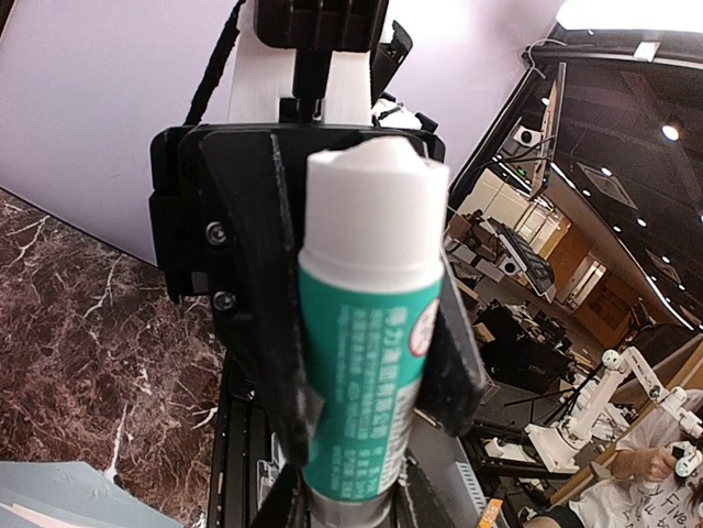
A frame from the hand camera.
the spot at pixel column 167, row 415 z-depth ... 40.9 centimetres
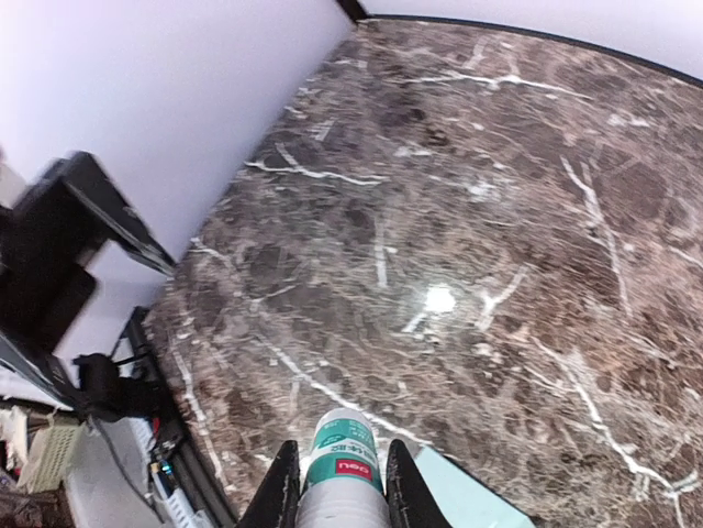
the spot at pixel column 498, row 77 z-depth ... 39.5 centimetres
